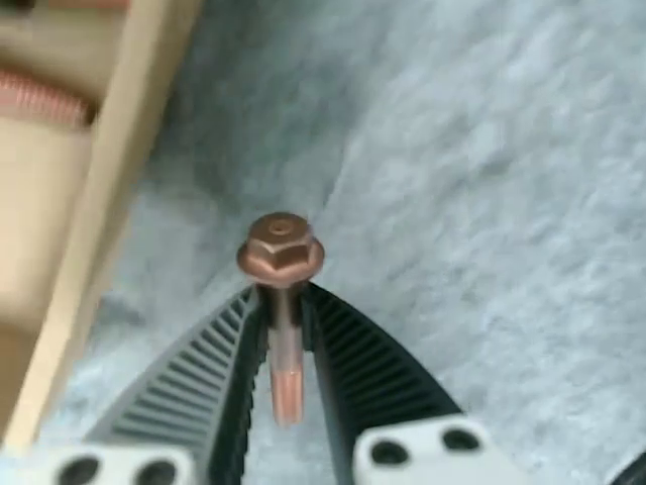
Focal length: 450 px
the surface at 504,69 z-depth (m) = 0.113
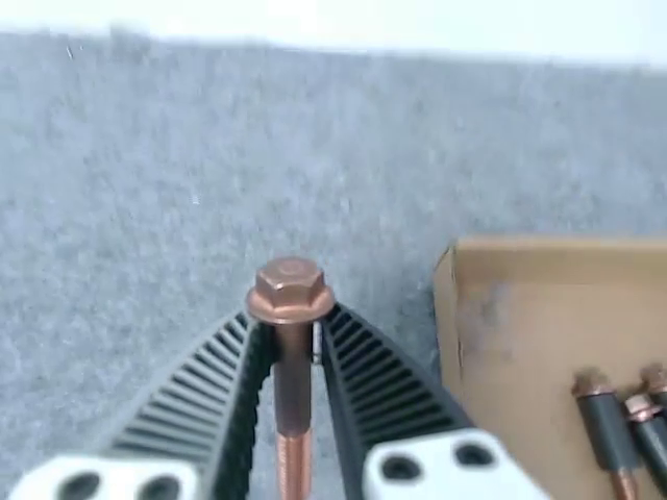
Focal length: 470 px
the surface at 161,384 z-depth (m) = 0.091
